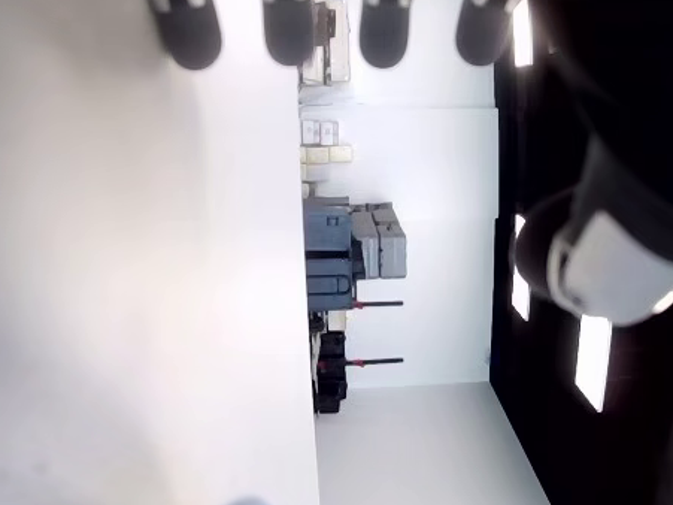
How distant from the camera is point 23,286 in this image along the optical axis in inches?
2.41

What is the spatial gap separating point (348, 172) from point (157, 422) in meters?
4.374

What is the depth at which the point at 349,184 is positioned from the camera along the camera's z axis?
4.469 meters

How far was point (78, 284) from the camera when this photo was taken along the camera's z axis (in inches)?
3.04

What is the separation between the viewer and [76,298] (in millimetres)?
76

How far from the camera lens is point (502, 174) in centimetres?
430.2

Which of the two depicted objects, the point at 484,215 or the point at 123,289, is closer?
the point at 123,289

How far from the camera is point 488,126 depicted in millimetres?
4242

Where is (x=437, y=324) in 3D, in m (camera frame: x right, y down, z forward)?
(0.765, 0.550, 4.686)

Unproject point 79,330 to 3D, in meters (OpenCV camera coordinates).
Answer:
(-0.034, 0.011, 0.077)

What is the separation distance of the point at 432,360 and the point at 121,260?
4.831m

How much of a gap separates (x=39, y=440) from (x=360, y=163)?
4402mm

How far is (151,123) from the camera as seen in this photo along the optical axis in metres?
0.110

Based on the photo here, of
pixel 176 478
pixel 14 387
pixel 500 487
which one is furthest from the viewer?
pixel 500 487

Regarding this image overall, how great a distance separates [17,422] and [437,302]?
15.244ft

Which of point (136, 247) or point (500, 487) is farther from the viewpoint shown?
point (500, 487)

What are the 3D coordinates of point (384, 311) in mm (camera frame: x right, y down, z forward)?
(354, 440, 4661)

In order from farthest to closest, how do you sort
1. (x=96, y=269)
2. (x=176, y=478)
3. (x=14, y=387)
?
(x=176, y=478), (x=96, y=269), (x=14, y=387)

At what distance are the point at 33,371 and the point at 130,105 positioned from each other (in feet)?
0.168

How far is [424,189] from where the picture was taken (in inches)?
173.89

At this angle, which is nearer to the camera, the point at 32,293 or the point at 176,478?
the point at 32,293

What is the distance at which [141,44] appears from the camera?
0.324ft
